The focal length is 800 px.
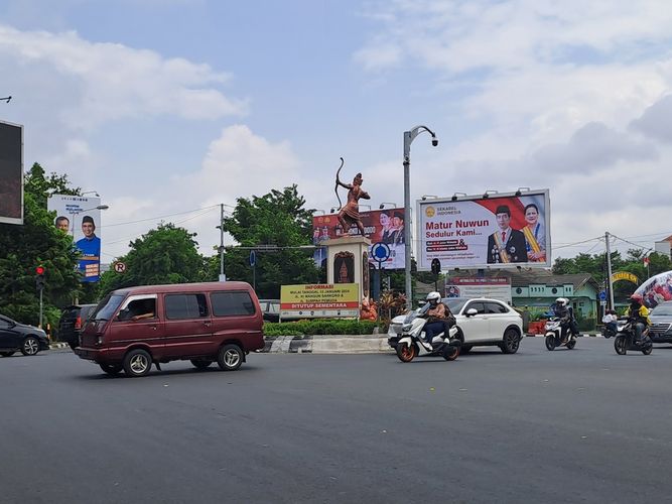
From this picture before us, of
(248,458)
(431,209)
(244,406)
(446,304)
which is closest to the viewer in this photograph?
(248,458)

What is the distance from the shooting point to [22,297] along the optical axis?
41.6 meters

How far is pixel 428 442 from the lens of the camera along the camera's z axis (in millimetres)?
8222

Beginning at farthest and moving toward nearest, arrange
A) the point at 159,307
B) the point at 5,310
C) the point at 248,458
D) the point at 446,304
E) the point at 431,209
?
the point at 431,209 → the point at 5,310 → the point at 446,304 → the point at 159,307 → the point at 248,458

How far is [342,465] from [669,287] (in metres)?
44.8

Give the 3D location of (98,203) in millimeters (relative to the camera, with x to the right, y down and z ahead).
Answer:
(-18490, -3799, 61954)

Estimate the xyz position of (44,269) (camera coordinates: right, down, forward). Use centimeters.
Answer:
(-1374, 83, 3754)

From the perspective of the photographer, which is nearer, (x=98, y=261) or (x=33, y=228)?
(x=33, y=228)

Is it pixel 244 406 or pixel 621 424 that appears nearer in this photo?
pixel 621 424

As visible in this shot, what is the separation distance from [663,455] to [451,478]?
7.21 feet

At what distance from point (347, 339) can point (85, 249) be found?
40.9m

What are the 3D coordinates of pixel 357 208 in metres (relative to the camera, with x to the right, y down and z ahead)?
(0.87, -1.80, 32.90)

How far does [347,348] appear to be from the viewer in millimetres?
25386

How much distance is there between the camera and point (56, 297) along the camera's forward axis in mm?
44876

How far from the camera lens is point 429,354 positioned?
21408 millimetres

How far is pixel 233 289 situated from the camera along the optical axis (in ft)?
58.7

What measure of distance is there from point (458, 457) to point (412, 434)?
1.30 m

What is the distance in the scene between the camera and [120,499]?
19.8 ft

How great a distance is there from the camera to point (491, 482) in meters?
6.38

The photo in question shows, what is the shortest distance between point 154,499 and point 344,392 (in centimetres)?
707

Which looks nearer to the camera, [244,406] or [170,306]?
[244,406]

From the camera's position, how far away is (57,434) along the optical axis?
9076mm

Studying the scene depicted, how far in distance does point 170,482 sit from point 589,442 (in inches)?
165
